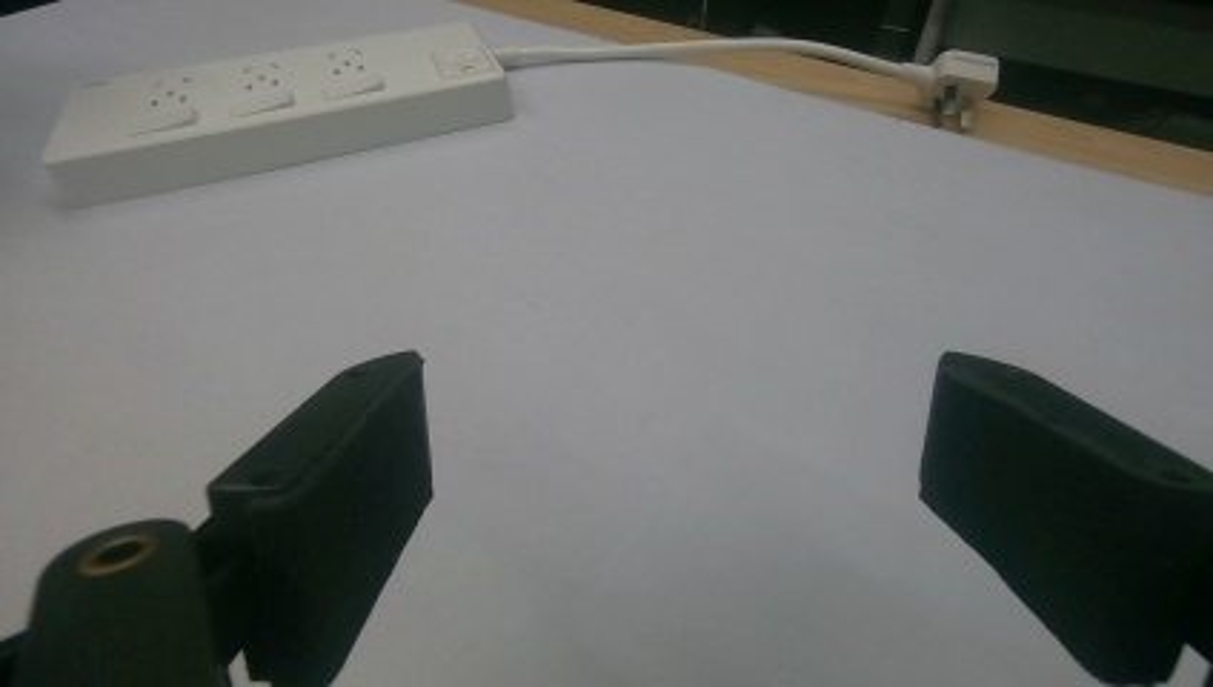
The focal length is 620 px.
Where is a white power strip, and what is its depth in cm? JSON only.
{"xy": [170, 130], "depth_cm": 29.3}
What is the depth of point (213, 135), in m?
0.292
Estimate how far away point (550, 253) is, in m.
0.263
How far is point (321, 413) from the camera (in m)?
0.075
